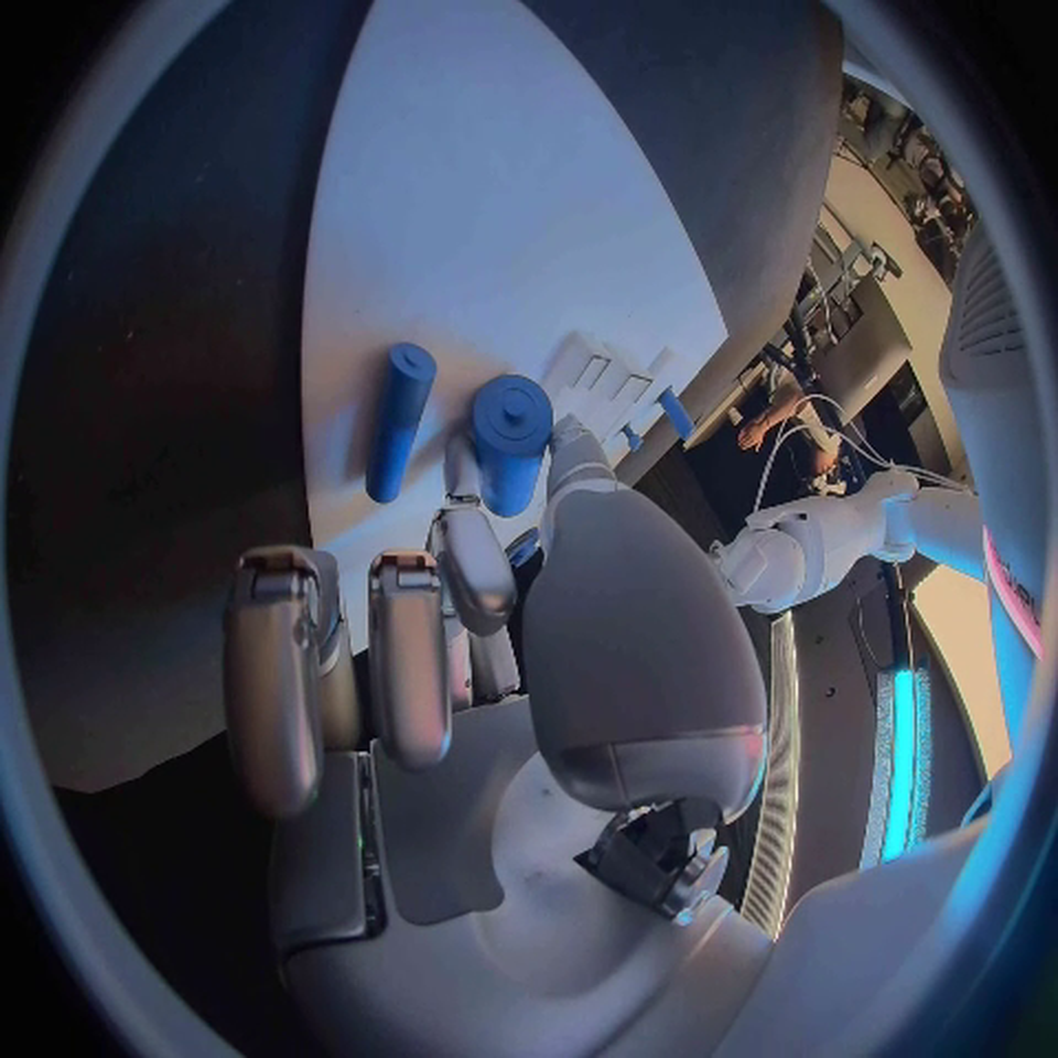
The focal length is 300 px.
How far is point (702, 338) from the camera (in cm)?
22.9
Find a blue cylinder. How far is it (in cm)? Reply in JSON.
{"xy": [408, 369], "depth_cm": 7.3}
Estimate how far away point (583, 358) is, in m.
0.128
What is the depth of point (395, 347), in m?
0.074
